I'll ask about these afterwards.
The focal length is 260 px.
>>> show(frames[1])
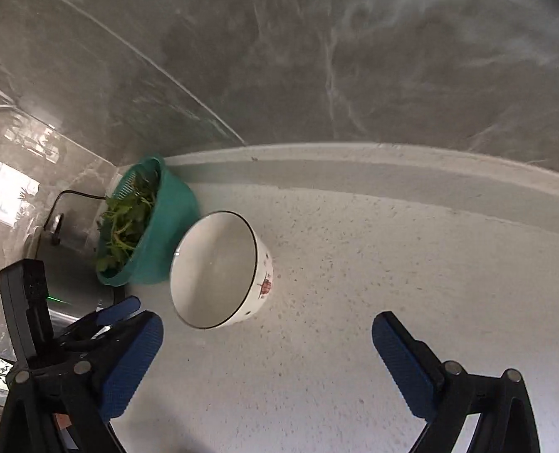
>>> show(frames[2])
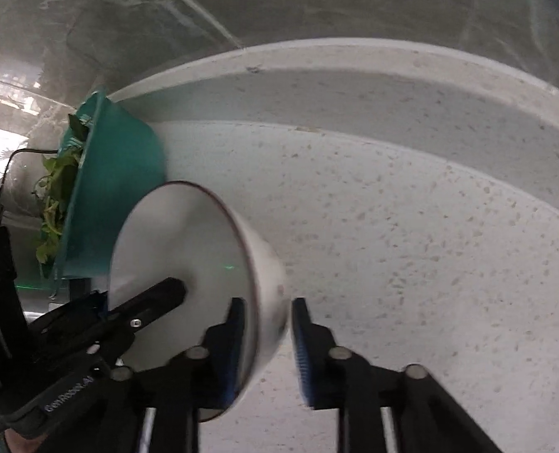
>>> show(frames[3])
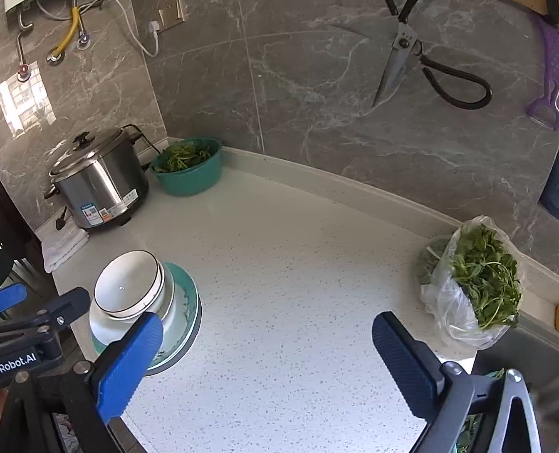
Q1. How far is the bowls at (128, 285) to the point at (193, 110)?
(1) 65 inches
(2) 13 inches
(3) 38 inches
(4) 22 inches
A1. 4

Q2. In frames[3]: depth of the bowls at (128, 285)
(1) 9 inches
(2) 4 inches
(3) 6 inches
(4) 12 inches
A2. 4

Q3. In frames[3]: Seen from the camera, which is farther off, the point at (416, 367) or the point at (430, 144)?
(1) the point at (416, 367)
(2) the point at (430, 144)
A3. 2

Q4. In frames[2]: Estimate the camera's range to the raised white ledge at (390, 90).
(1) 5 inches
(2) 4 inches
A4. 2

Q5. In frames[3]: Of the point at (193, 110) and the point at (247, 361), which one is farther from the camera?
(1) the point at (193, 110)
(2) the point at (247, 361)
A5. 1

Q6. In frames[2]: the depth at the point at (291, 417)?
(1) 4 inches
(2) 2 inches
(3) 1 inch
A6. 1

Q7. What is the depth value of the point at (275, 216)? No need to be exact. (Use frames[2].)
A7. 6 inches

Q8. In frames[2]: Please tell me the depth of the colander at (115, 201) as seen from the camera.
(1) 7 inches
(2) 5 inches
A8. 1

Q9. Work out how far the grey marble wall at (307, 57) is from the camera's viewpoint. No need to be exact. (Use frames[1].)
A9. 5 inches

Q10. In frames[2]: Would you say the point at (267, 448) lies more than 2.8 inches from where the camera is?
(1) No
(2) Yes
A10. 2

